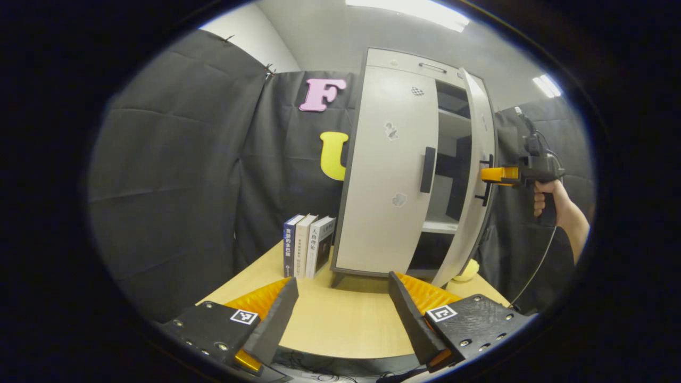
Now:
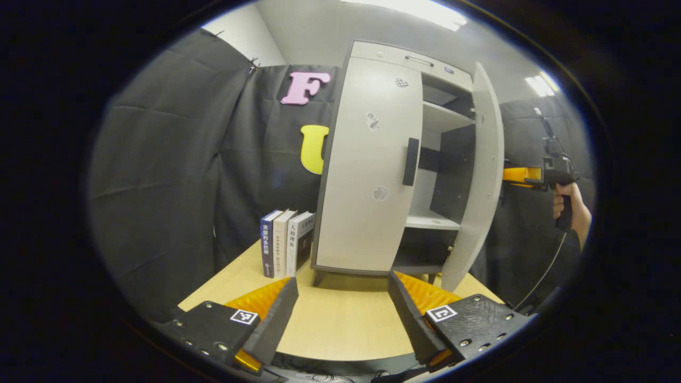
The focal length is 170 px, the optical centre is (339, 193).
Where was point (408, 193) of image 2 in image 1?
[425, 199]
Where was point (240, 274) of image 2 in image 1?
[260, 275]
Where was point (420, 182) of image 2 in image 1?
[436, 189]
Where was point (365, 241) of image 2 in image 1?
[383, 245]
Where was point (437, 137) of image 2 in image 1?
[453, 143]
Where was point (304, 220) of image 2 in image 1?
[325, 224]
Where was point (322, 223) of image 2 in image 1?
[343, 227]
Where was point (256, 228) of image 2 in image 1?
[277, 231]
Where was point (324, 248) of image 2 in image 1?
[343, 251]
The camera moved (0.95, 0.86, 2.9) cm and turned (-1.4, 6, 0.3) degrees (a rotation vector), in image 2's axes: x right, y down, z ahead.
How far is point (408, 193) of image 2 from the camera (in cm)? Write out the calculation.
Match in image 1: (425, 199)
Lens distortion: too large to triangulate
Depth by eye: about 48.5 cm
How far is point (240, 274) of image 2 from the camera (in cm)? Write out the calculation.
Match in image 1: (260, 275)
Lens distortion: too large to triangulate
Depth by eye: about 51.9 cm
